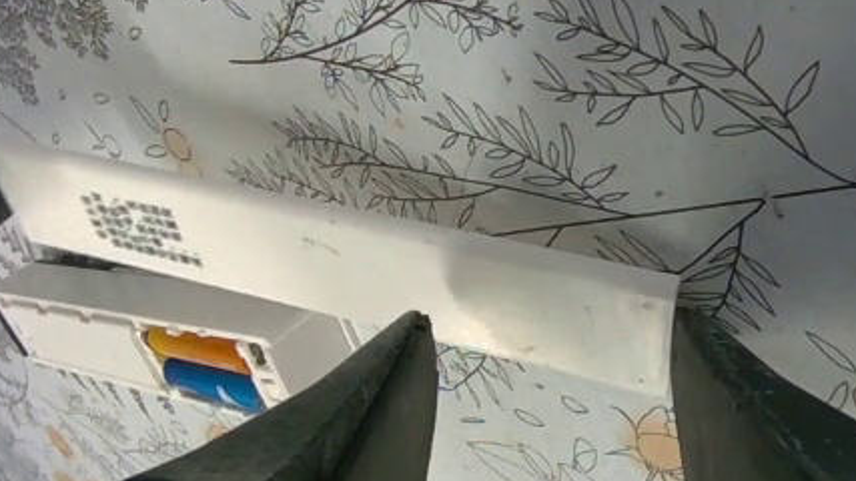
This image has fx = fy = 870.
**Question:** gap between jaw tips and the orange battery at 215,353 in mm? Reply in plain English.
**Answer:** 101 mm from the fingertips.

